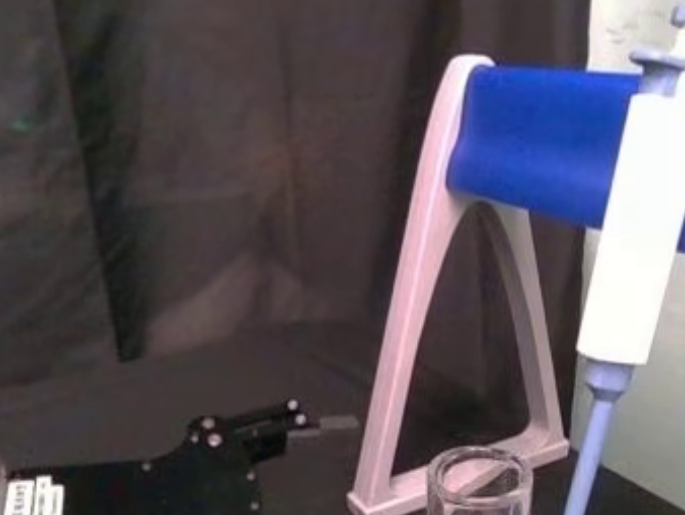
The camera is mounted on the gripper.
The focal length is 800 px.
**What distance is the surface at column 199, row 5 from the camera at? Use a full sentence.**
The camera is separated from the surface at column 199, row 5 by 0.701 m.

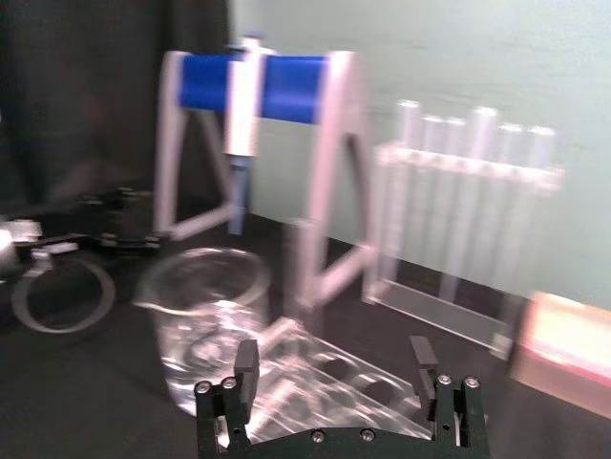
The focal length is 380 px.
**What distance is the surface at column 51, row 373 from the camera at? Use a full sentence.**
The camera is separated from the surface at column 51, row 373 by 0.360 m.

